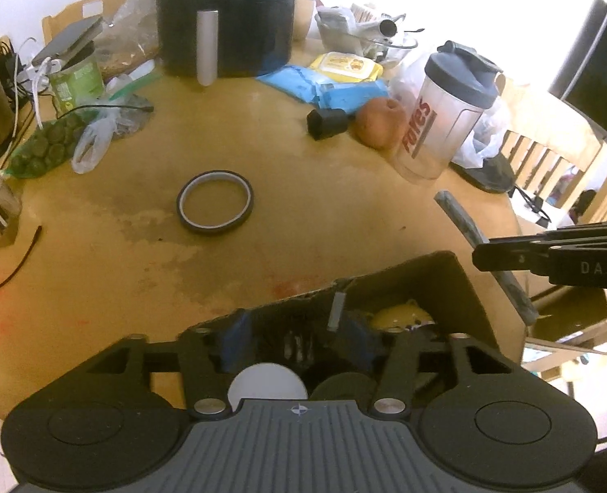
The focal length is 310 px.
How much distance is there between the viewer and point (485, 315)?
0.711ft

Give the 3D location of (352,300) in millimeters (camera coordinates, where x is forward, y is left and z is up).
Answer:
(257, -42, -46)

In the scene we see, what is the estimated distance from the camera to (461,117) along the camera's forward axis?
290mm

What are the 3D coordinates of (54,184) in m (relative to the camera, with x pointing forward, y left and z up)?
(0.317, 0.351, 0.088)

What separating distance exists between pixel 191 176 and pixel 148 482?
0.360 metres

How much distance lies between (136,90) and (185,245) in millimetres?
333

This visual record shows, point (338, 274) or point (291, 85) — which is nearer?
point (338, 274)

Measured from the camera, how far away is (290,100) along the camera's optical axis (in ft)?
1.523

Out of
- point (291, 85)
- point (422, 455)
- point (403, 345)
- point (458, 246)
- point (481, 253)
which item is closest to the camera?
point (422, 455)

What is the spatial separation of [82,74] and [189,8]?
0.685 ft

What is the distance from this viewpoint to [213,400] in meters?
0.061

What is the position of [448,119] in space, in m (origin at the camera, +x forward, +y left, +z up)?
(0.298, -0.167, 0.145)

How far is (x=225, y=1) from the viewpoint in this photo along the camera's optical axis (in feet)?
1.129

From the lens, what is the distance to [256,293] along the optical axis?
288 mm

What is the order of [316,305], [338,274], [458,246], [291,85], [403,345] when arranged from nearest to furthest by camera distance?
1. [403,345]
2. [316,305]
3. [338,274]
4. [458,246]
5. [291,85]

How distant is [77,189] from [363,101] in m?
0.441

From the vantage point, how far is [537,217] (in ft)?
1.623

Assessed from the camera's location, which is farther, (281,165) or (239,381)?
(281,165)

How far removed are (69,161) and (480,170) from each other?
640 mm

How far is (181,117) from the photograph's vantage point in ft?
1.347

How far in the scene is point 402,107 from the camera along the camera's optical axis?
0.387m

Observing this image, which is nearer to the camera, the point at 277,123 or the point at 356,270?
the point at 356,270

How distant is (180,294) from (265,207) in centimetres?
13.6
